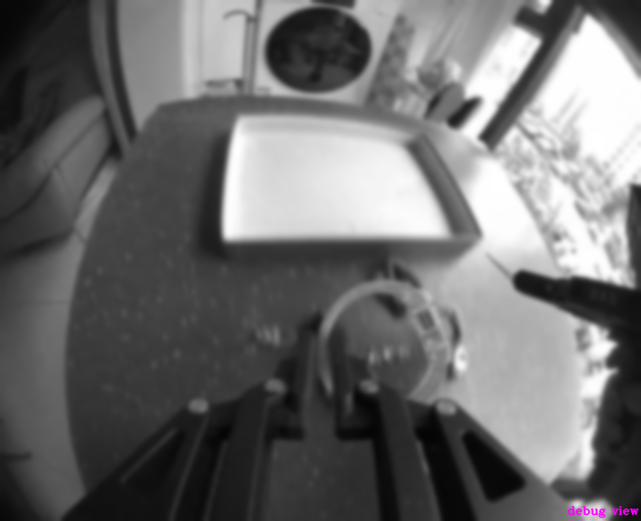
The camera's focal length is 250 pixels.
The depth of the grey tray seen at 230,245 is 7 inches.
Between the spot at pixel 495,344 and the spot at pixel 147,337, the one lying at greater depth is the spot at pixel 495,344.
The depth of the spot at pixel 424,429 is 2 inches.
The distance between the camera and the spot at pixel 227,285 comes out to 8 inches.
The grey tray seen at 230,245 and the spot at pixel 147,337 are 4 inches apart.
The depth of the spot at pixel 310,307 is 8 inches.
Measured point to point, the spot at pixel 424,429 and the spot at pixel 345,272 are 7 inches apart.
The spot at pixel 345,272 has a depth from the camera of 9 inches.
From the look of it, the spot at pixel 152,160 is 10 inches from the camera.
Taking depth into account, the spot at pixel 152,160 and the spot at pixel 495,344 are 20 inches apart.
